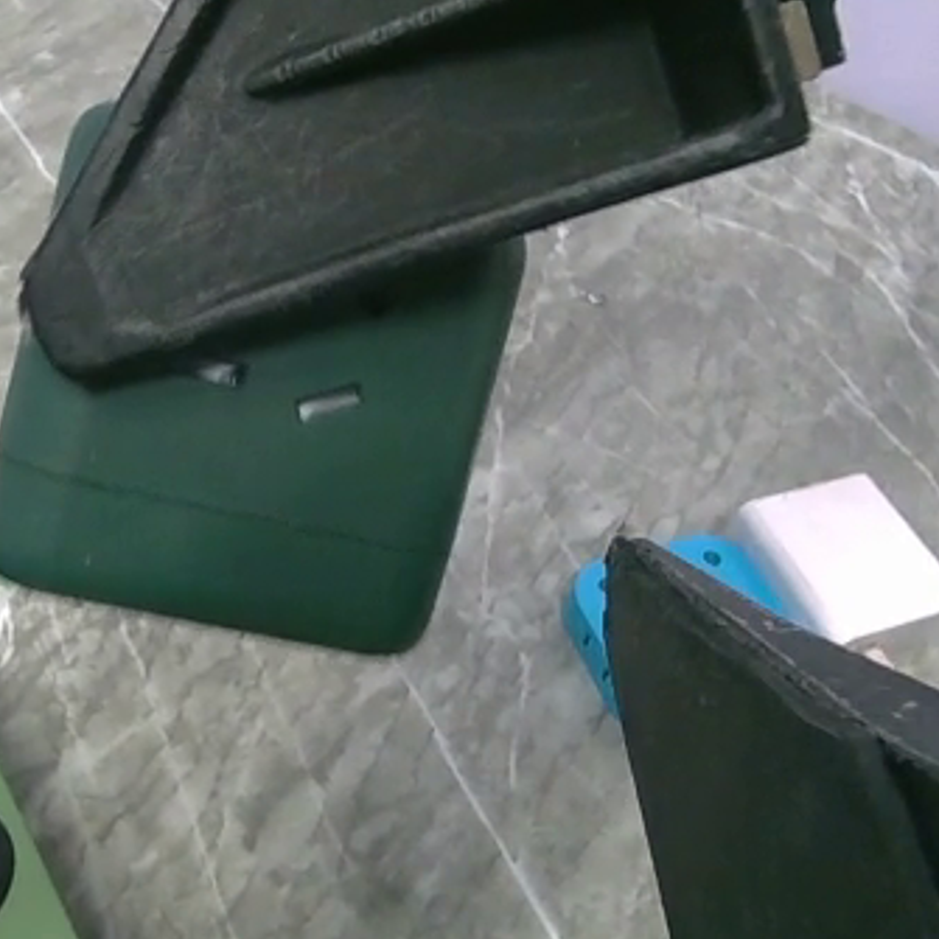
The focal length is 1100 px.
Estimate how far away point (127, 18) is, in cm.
58.5
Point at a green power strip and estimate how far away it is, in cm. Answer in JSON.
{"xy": [32, 934], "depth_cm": 23.5}
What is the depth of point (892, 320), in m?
0.480
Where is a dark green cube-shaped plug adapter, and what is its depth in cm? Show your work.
Pixel: (273, 489)
Endpoints: (14, 363), (471, 454)
Apparent size = √((471 − 14)² + (454 − 363)²) = 466 px
Real size ≈ 5.2 cm
Distance from the camera = focal length × real size / apparent size = 1100 × 5.2 / 466 = 12.3 cm
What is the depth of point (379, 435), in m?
0.124
